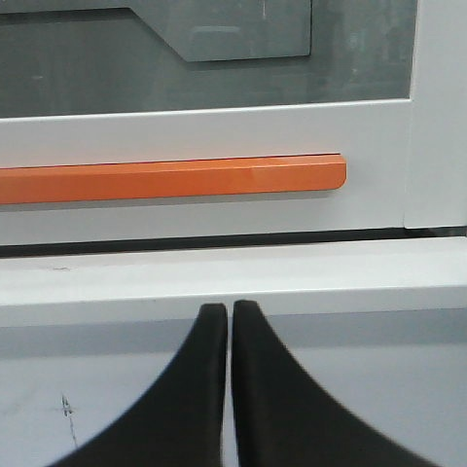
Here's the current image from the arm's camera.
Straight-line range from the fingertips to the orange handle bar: 27.8 cm.
